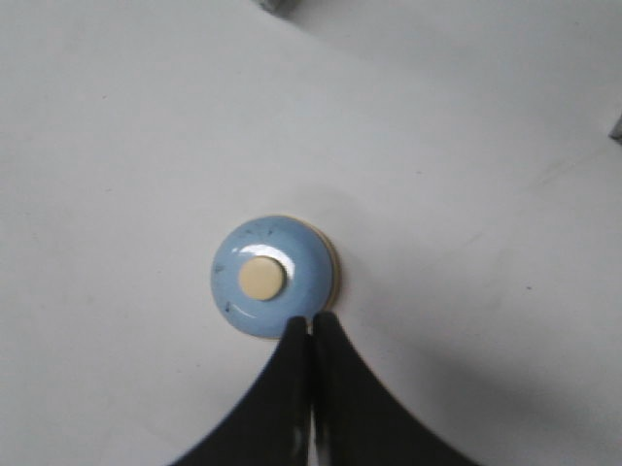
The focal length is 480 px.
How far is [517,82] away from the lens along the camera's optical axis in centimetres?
25.3

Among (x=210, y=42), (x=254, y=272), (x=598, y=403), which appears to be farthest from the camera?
(x=210, y=42)

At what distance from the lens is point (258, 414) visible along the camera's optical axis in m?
0.07

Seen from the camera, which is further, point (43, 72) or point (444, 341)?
point (43, 72)

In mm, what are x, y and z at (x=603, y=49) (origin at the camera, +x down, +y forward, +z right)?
(-89, 251, 153)

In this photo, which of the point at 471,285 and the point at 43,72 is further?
the point at 43,72

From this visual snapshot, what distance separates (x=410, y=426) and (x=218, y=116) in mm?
222

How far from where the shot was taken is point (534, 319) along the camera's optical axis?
241 millimetres

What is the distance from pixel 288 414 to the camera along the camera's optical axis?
0.241 feet

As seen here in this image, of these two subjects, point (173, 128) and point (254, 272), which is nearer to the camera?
point (254, 272)

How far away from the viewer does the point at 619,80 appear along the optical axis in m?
0.25

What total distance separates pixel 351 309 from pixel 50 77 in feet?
0.69

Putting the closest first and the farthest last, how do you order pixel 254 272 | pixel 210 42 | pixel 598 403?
pixel 254 272 → pixel 598 403 → pixel 210 42

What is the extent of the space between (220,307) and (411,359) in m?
0.10

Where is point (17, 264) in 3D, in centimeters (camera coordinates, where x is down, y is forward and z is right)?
(2.3, 26.4, -15.8)

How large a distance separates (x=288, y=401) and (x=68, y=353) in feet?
0.73

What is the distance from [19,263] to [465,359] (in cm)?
24.2

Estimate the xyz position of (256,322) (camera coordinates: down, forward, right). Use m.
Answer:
(0.046, 0.219, -0.024)

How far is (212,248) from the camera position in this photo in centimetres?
25.7

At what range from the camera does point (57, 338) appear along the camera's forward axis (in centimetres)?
25.8

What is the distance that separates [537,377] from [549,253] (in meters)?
0.06

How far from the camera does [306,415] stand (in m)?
0.07

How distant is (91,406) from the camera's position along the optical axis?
0.25 m
